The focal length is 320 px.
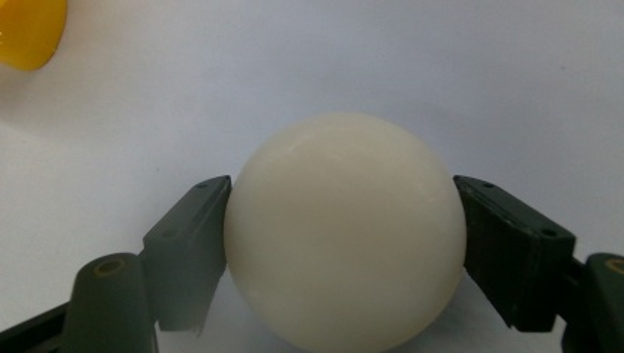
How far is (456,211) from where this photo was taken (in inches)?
3.17

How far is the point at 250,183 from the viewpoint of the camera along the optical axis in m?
0.08

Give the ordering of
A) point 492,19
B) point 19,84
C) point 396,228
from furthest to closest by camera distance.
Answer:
1. point 19,84
2. point 492,19
3. point 396,228

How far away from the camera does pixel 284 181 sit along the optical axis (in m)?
0.08

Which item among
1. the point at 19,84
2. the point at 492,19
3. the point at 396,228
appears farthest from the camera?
the point at 19,84

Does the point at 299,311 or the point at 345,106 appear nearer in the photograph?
the point at 299,311

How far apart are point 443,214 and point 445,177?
0.40 inches

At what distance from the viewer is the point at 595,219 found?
10.9 cm

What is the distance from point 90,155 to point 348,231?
0.391ft

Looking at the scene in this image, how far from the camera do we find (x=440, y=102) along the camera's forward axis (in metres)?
0.12

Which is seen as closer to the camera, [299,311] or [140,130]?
[299,311]

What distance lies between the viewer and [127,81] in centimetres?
13.5

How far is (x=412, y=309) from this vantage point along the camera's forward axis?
77 millimetres

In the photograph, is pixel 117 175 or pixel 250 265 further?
pixel 117 175

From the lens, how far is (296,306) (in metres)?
0.08

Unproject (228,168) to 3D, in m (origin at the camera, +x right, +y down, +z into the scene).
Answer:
(-0.033, -0.003, 0.126)

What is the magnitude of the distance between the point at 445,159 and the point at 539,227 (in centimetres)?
5.2

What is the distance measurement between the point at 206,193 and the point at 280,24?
0.262ft

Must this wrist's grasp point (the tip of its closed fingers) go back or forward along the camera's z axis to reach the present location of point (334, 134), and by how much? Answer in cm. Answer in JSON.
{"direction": "back", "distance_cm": 3.4}

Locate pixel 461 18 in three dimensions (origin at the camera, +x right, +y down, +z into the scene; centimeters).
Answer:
(5.6, -5.9, 11.9)

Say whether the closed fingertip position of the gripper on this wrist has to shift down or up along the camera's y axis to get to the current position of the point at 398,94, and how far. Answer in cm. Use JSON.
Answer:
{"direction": "up", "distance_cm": 3.7}

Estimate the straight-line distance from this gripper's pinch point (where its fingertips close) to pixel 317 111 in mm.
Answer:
34

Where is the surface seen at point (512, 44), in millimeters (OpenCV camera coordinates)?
(74, -48, 116)

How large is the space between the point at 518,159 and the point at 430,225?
6.1 cm

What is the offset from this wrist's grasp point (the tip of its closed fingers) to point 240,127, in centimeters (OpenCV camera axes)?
(-3.7, -2.6, 1.5)

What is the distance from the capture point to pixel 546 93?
114 mm

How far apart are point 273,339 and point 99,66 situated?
0.439 feet
